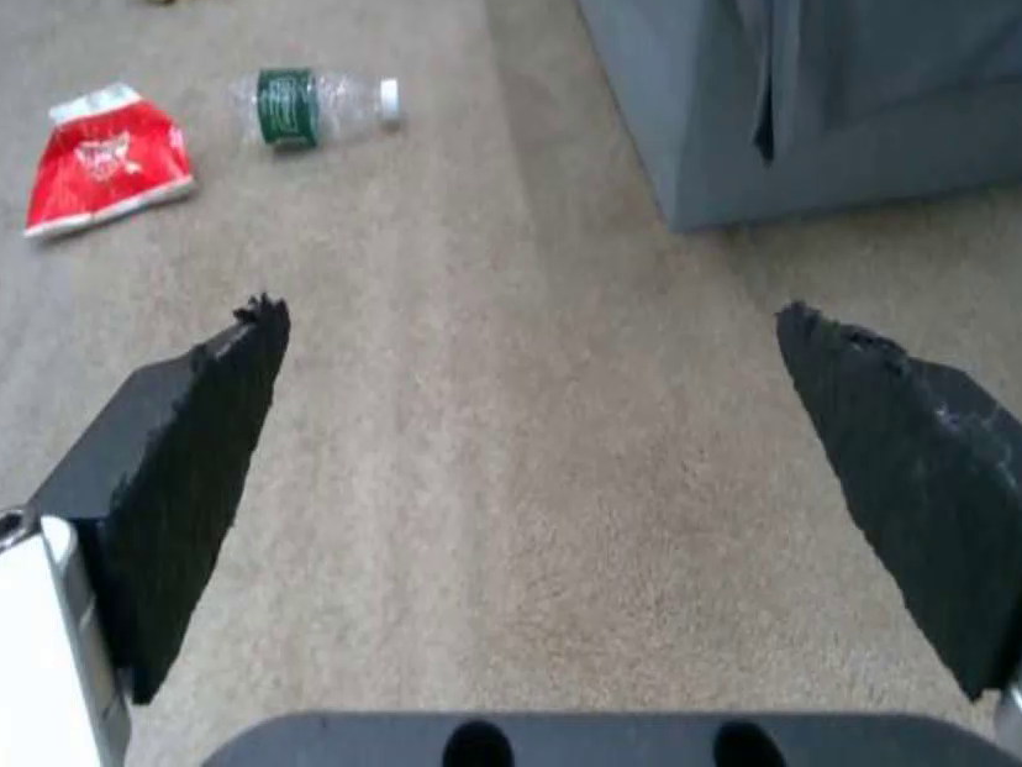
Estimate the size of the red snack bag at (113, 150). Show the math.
Actual size ≈ 14.9 cm
Edge pixels: (36, 176), (180, 129)
Size in the image = √((180 - 36)² + (176 - 129)²) = 151 px
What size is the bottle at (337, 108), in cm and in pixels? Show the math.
Actual size ≈ 17.2 cm
Edge pixels: (237, 108), (400, 108)
Size in the image = 400 - 237 = 163 px
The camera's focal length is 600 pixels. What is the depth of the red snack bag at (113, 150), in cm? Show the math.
Depth = focal length · actual size / size in the image = 600 · 14.9 / 151 = 59.2 cm
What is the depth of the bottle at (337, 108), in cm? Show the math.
Depth = focal length · actual size / size in the image = 600 · 17.2 / 163 = 63.3 cm
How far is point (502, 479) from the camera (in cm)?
41.8
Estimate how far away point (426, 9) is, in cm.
84.0
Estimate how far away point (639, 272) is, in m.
0.518
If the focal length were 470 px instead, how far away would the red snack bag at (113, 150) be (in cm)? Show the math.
Depth = focal length · actual size / size in the image = 470 · 14.9 / 151 = 46.4 cm
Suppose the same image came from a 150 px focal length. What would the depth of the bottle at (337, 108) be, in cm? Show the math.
Depth = focal length · actual size / size in the image = 150 · 17.2 / 163 = 15.8 cm
